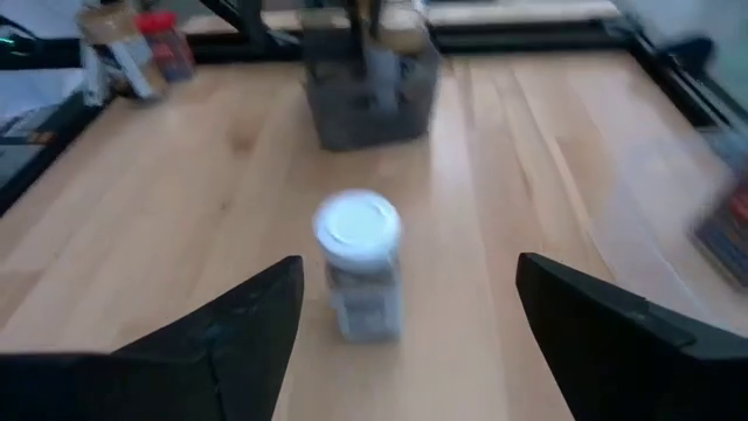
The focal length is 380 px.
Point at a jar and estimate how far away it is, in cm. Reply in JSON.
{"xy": [361, 263], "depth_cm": 20.1}
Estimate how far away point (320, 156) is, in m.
0.413
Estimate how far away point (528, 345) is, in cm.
26.1
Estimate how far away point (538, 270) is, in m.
0.095
